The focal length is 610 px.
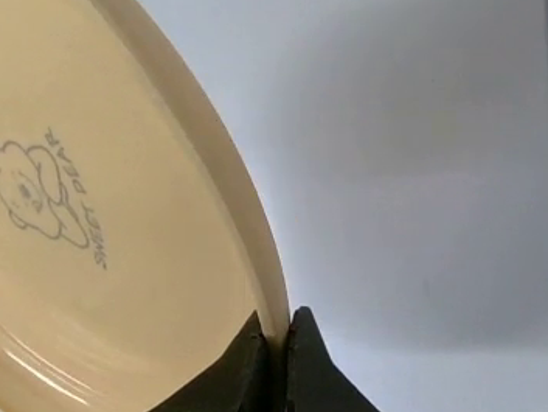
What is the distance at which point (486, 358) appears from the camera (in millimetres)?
317

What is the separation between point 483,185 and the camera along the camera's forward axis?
1.033 ft

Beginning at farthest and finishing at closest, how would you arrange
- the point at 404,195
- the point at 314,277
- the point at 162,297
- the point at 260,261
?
1. the point at 314,277
2. the point at 404,195
3. the point at 162,297
4. the point at 260,261

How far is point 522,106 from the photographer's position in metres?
0.306

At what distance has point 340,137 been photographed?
1.133 ft

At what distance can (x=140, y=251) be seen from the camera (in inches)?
6.62

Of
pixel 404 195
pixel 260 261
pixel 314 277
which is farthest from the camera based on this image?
pixel 314 277

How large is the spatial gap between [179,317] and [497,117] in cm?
21.3

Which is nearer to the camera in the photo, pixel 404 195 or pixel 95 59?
pixel 95 59

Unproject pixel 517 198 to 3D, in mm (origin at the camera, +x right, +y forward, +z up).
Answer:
(126, 308, 4)

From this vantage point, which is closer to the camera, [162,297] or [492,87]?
[162,297]

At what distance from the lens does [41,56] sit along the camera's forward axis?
15.1cm

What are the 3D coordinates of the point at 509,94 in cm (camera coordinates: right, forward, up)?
(12.1, 30.8, 5.7)

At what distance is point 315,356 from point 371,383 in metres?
0.251

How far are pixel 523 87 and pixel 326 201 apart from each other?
12.1cm

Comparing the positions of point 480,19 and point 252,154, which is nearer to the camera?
point 480,19

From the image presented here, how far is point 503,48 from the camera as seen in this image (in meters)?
0.308

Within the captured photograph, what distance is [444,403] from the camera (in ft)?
1.072

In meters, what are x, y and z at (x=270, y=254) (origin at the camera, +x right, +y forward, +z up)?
(-0.001, 0.135, -0.011)

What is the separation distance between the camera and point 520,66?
0.306 metres

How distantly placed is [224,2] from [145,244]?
243 mm

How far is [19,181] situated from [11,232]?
0.073 ft

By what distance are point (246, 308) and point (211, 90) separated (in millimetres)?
244
